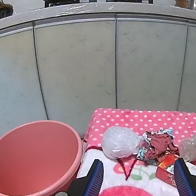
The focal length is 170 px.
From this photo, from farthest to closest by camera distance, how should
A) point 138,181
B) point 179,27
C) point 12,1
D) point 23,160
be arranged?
1. point 12,1
2. point 179,27
3. point 23,160
4. point 138,181

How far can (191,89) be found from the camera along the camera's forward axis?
3.206ft

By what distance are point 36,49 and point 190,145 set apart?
78.0 centimetres

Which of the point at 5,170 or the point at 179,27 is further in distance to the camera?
the point at 179,27

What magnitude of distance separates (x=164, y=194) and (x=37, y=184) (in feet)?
1.204

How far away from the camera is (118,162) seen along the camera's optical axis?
0.285 metres

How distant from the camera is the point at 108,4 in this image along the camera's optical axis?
731 mm

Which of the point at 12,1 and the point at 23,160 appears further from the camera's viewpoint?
the point at 12,1

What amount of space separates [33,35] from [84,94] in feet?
1.355

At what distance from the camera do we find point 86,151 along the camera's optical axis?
0.312m

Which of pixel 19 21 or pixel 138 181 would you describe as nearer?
pixel 138 181

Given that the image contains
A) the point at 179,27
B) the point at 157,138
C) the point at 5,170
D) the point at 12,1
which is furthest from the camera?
the point at 12,1

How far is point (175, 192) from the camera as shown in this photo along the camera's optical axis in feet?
0.705

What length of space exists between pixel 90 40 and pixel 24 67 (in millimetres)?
355

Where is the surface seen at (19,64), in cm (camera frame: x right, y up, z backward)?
(-40.5, 17.6, -81.2)

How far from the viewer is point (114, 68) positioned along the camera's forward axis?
88.2cm

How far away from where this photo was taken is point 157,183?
0.236 meters

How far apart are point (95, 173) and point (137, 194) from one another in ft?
0.537

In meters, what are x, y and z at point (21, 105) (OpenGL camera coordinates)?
(-0.428, -0.028, -0.905)

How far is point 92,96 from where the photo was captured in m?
0.934

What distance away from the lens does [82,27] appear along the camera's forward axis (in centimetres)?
78.0

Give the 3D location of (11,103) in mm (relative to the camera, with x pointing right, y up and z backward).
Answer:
(-490, -16, -893)

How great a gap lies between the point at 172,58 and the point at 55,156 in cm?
77.9
